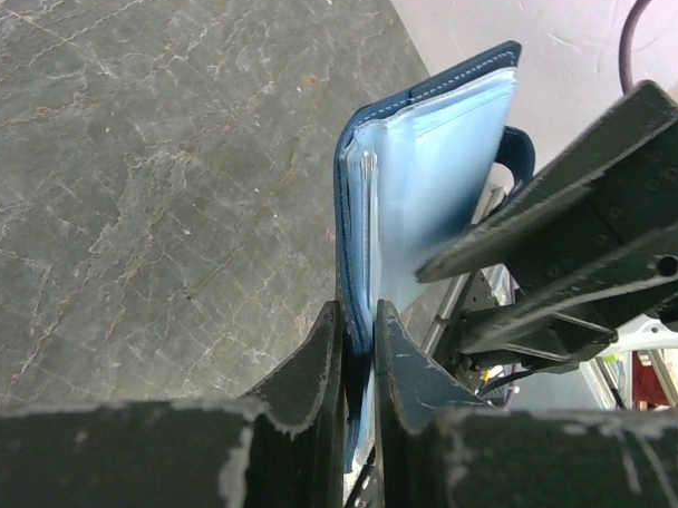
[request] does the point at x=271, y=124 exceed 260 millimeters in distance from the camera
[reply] yes
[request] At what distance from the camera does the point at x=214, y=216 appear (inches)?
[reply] ~13.1 inches
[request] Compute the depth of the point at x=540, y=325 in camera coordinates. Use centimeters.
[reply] ~20.3 centimeters
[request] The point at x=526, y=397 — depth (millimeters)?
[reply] ~619 millimeters
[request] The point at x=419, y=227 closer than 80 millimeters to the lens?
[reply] no
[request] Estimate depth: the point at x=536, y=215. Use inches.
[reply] ~7.3 inches
